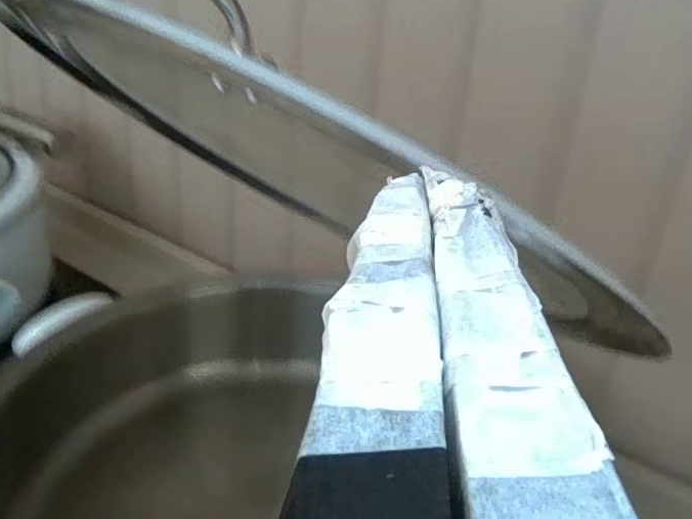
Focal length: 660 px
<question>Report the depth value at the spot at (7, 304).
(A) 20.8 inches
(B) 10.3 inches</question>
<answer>A</answer>
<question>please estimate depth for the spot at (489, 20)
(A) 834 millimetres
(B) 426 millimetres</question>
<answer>B</answer>
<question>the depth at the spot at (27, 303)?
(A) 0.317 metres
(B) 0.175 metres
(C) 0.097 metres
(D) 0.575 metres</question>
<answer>D</answer>
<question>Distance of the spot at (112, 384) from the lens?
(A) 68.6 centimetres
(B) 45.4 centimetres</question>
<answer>B</answer>
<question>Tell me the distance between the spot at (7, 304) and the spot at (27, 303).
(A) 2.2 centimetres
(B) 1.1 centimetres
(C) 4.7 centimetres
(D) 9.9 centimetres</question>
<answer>C</answer>
